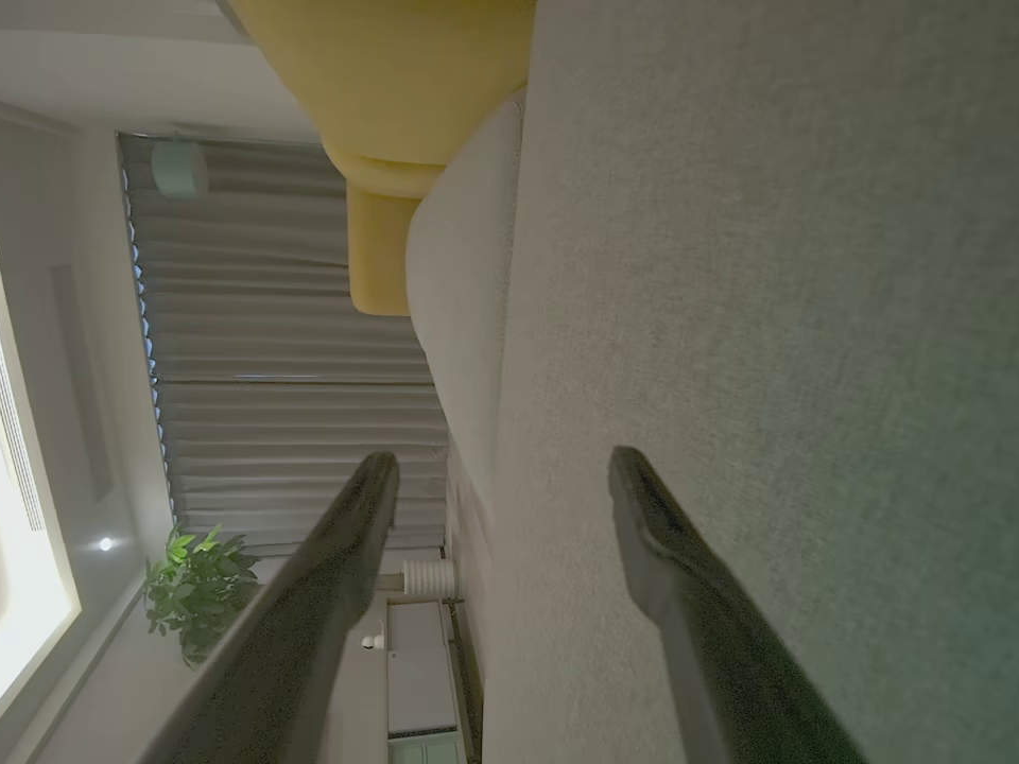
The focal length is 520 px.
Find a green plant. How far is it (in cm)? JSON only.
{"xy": [200, 588], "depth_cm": 320.3}
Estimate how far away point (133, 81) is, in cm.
193.1
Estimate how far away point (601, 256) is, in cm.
22.0
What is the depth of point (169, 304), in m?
3.474
